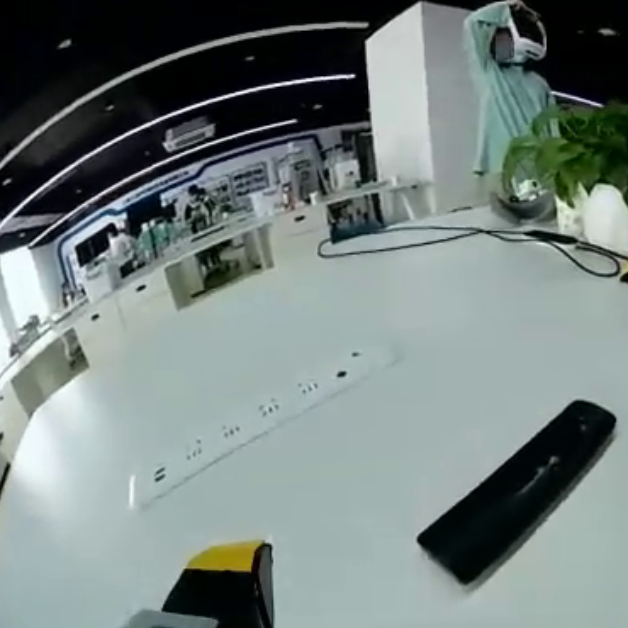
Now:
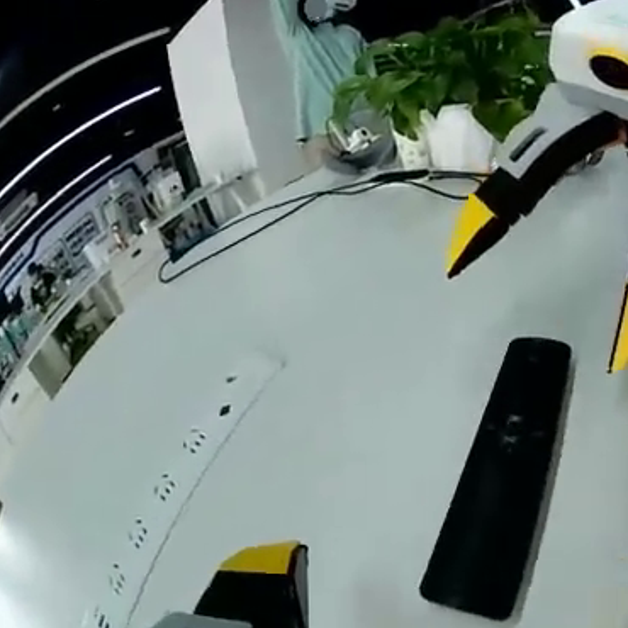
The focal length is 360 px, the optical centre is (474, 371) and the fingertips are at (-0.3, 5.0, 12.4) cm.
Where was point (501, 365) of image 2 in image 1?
[557, 415]
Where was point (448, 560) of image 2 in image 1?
[454, 528]
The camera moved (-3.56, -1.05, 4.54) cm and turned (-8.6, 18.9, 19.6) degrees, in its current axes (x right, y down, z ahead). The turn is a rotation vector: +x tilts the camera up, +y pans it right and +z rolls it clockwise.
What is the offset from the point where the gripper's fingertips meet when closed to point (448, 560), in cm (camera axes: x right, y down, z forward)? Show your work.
Match in image 1: (454, 528)
Lens distortion: too large to triangulate
Depth by eye ≈ 13.2 cm
Right of the camera ≈ -1.0 cm
Down from the camera ≈ 7.7 cm
Offset = (right, down, depth) - fingertips = (-1.0, 7.7, 13.2) - (-0.3, 5.0, 12.4) = (-0.7, 2.7, 0.8) cm
If I closed now, would that point be between the fingertips? no
